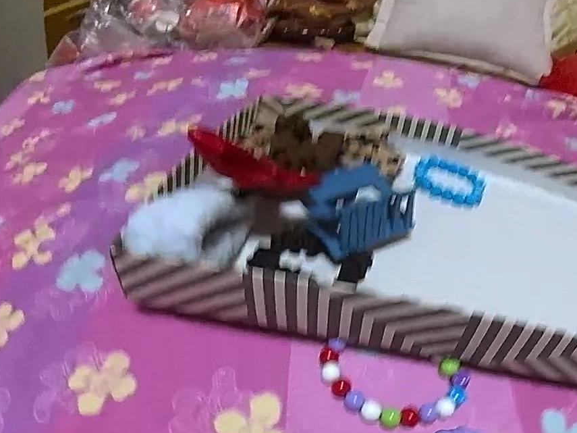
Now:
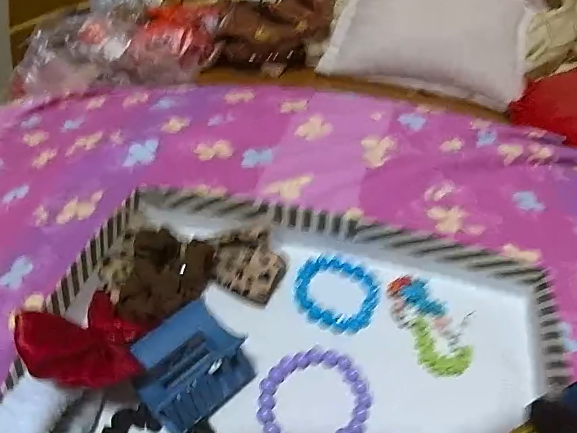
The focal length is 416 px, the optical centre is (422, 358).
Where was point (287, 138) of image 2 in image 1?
[367, 86]
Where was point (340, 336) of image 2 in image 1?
[460, 208]
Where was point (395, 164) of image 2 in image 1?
[469, 106]
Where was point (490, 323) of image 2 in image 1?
[568, 217]
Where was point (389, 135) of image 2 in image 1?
[454, 89]
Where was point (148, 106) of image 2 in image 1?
[221, 62]
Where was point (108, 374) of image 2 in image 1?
[287, 191]
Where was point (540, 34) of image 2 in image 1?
[562, 17]
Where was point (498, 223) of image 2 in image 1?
[557, 156]
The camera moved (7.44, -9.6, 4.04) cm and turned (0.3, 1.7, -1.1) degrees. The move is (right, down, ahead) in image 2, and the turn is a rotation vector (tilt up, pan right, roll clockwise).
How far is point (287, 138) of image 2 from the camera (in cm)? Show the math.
Same point in image 1: (367, 86)
Lens distortion: too large to triangulate
Estimated depth ≈ 39.8 cm
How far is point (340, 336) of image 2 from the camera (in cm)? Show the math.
Same point in image 1: (460, 208)
Lens distortion: too large to triangulate
Estimated depth ≈ 26.1 cm
